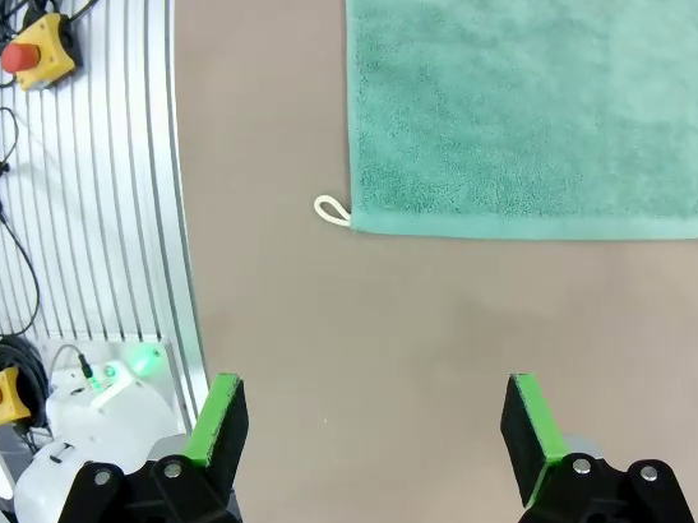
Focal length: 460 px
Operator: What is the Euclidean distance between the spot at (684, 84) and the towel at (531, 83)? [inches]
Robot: 5.9
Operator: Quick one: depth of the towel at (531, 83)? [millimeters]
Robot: 326
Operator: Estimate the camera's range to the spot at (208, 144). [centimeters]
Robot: 36.4
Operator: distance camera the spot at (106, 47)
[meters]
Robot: 0.487
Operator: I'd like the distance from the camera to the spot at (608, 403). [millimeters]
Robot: 384
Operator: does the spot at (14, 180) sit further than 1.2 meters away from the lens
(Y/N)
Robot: N.
